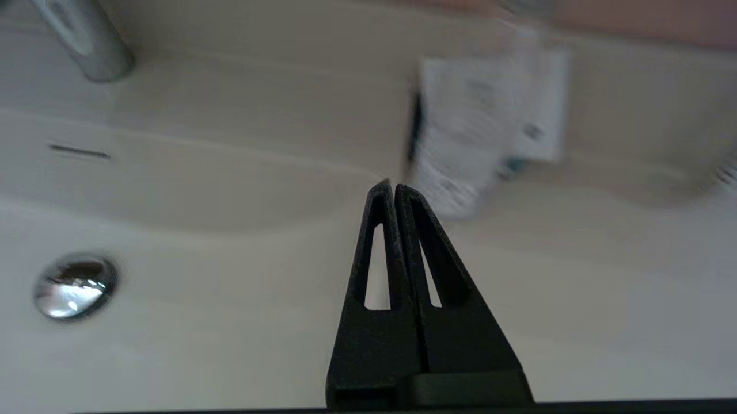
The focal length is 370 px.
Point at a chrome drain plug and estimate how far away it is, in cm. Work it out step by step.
Position in the image: (75, 285)
Endpoints: (34, 294), (116, 277)
Span in the image = sqrt((116 - 34)**2 + (294 - 277)**2) = 84 px
Real span ~ 8.0 cm
Depth = focal length * real span / span in the image = 370 * 8.0 / 84 = 35.2 cm
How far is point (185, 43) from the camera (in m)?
0.373
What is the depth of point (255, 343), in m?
0.327
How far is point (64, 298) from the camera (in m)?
0.362
